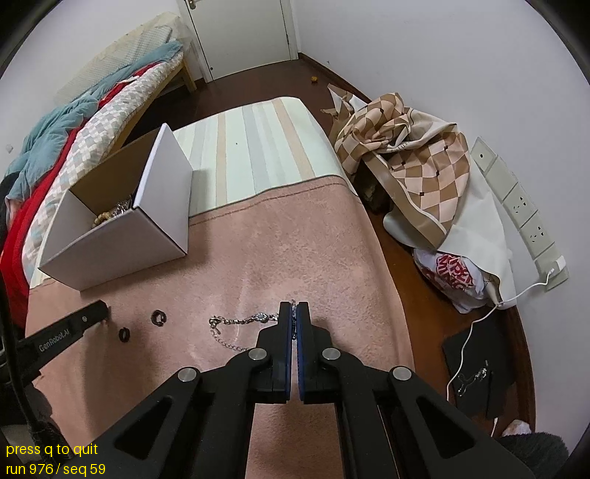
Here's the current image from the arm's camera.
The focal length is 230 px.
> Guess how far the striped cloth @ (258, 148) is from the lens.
around 23.6 centimeters
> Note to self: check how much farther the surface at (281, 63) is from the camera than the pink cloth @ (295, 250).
around 149.6 centimeters
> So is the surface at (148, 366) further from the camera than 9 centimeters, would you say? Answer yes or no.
yes
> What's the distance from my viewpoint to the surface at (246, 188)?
around 20.9 centimeters
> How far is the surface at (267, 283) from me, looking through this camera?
around 16.3 centimeters
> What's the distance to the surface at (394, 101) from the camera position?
around 50.1 centimeters
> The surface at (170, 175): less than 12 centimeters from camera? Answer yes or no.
no
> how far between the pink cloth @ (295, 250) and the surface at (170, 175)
around 13.3 centimeters
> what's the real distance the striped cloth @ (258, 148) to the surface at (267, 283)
around 15.9 centimeters
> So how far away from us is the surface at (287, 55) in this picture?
around 162.4 centimeters
